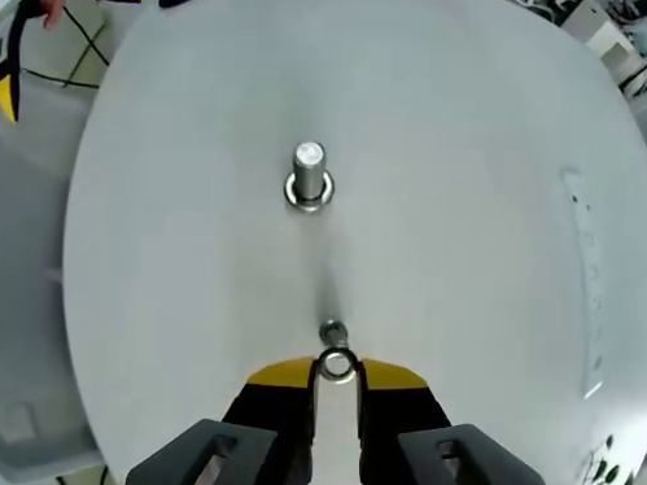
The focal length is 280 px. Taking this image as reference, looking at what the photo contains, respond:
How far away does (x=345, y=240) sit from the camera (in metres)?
0.206

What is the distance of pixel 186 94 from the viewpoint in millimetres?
225

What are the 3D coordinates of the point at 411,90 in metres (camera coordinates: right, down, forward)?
(0.089, -0.154, 0.238)

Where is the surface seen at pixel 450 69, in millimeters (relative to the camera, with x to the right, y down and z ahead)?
(147, -202, 250)

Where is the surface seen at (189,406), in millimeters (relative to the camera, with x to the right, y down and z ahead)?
(-108, 133, 175)

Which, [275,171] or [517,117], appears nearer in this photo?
[275,171]

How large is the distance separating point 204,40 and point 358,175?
25.6 cm

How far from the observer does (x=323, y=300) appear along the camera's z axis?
0.197 metres

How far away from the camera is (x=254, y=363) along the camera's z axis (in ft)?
0.609

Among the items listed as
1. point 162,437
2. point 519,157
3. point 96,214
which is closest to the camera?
point 162,437

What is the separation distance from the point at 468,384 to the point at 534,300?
0.345 feet

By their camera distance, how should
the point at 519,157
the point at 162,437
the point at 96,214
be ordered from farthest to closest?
1. the point at 519,157
2. the point at 96,214
3. the point at 162,437

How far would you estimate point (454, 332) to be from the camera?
0.645 ft

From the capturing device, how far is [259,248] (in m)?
0.202

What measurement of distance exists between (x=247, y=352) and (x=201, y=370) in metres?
0.042

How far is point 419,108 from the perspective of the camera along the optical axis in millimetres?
234

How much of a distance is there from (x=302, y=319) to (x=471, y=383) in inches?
6.13

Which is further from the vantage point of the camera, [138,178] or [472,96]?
[472,96]

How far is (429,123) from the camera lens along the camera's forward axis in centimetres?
23.1

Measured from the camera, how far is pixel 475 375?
0.625ft

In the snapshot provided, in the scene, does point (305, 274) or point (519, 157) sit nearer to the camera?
point (305, 274)

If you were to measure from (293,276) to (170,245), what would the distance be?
0.104 m
